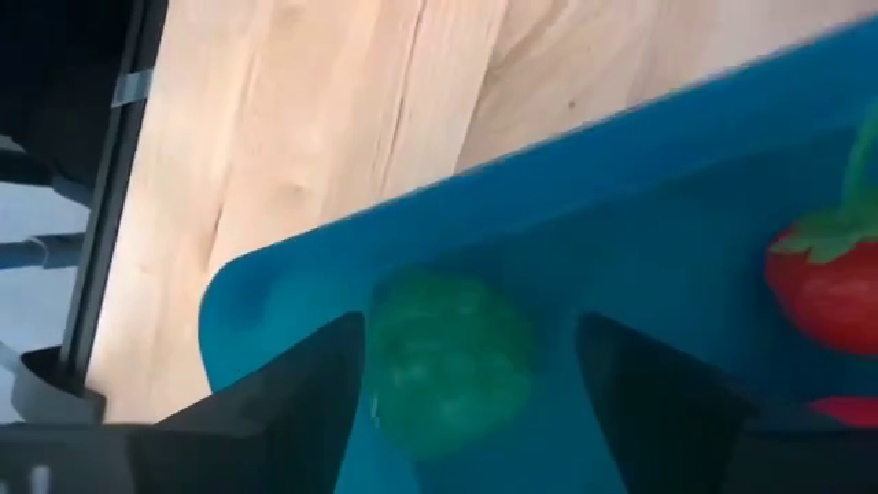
- fingertips to the red strawberry @ (x=822, y=283) (cm): 7.9
